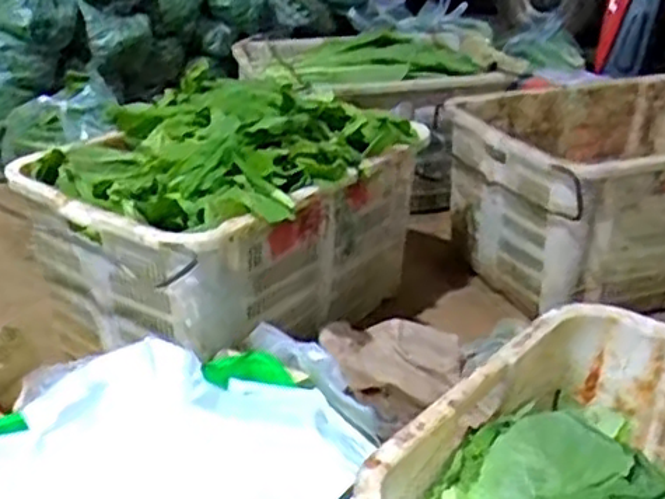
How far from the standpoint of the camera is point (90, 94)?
1927 millimetres

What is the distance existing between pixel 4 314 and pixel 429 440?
46.66 inches

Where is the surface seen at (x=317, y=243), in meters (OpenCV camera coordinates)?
(-0.026, -0.010, 1.362)

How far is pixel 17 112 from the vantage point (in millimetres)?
2132

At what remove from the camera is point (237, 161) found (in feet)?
4.052

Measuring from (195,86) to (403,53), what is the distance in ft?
2.372

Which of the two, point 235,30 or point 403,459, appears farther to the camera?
point 235,30

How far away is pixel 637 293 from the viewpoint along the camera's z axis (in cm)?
174.9

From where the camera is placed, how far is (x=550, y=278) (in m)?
1.602

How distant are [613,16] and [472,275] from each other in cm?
136.1

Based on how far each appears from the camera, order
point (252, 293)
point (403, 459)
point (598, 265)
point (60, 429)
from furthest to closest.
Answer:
1. point (598, 265)
2. point (252, 293)
3. point (60, 429)
4. point (403, 459)

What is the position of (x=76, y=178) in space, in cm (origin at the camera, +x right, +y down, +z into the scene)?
(-40.8, -11.3, 129.9)

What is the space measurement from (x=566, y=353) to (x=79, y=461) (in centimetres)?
59.2

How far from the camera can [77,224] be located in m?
1.219

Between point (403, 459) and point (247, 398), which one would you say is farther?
point (247, 398)

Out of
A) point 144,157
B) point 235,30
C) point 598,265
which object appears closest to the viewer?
point 144,157

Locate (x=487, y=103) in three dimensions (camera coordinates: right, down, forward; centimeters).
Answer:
(33.7, -31.7, 180.8)

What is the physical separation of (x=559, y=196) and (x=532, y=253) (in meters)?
0.162

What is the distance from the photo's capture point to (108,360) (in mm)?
1062

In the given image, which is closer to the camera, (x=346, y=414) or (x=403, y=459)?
(x=403, y=459)

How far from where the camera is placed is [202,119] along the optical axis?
140.8 centimetres

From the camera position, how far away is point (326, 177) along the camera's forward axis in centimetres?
128.7

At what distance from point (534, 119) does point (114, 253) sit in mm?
1042
